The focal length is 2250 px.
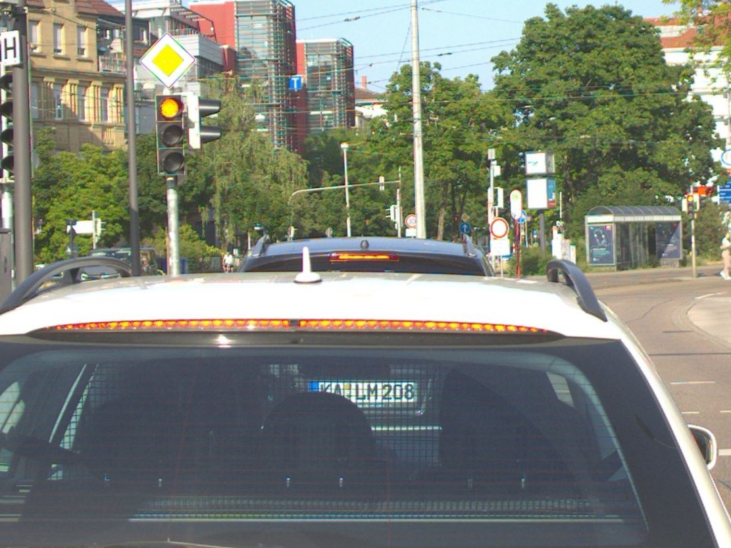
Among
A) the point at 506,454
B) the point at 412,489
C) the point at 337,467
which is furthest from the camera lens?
the point at 337,467

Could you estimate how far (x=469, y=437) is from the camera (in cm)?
360

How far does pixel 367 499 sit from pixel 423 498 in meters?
0.09

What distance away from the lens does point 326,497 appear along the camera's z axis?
3384mm

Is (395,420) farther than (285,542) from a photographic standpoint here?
Yes

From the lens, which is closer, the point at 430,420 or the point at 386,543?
the point at 386,543

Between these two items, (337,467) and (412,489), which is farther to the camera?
(337,467)

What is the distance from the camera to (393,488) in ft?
10.9

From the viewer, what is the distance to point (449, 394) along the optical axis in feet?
12.1

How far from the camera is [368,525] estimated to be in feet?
11.4

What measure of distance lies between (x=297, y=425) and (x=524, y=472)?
0.39 meters

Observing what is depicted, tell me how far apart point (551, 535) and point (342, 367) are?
0.47 metres

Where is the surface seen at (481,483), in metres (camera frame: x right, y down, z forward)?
(0.18, 0.32, 3.45)

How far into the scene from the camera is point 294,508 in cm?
341

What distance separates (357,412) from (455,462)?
26cm

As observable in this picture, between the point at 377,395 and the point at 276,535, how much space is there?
0.37m

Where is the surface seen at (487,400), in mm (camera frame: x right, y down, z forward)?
(194, 201, 3593)

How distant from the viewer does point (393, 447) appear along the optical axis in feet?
12.0

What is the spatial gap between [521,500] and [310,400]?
38 centimetres

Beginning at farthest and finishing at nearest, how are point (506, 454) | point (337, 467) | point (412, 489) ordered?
point (337, 467), point (506, 454), point (412, 489)

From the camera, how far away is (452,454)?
11.7ft

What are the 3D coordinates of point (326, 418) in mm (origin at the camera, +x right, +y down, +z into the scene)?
(-62, 231, 3614)

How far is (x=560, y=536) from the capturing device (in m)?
4.05
